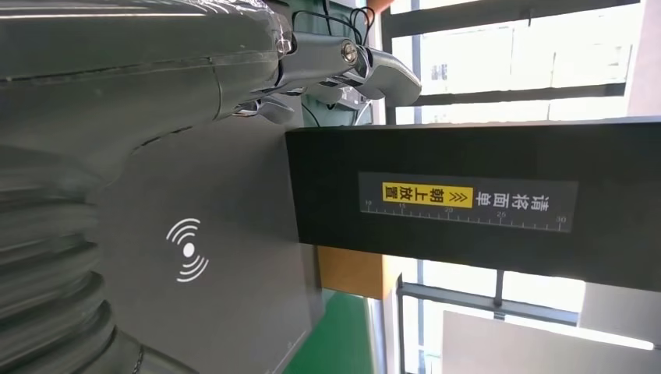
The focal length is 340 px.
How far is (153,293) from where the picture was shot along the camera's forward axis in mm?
252

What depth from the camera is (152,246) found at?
0.251m

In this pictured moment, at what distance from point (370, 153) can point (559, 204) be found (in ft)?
0.602

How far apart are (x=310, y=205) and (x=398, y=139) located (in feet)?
0.459

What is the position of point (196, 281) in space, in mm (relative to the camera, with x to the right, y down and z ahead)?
(-118, 80, 291)

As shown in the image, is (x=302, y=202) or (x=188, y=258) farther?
(x=302, y=202)

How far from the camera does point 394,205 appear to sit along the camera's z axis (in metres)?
0.371

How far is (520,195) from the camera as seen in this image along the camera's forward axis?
1.025 ft

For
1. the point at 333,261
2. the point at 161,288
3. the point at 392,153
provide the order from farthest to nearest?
the point at 333,261
the point at 392,153
the point at 161,288

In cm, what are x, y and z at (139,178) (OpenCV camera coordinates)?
(-13.8, -0.8, 24.0)

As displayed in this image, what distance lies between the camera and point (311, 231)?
1.425ft

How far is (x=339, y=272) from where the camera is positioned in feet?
1.688

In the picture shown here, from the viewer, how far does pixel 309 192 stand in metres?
0.416

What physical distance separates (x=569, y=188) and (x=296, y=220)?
298 millimetres

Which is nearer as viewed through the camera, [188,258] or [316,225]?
[188,258]

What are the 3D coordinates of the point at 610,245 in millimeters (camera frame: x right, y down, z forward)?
(244, 48, 291)

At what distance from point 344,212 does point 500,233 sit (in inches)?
6.63

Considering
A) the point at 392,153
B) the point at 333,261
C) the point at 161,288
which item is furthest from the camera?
the point at 333,261

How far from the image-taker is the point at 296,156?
41.0cm

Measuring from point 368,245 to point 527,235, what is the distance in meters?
0.167

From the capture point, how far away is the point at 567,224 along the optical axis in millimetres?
302

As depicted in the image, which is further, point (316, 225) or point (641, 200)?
point (316, 225)

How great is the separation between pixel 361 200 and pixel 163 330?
23.0 centimetres
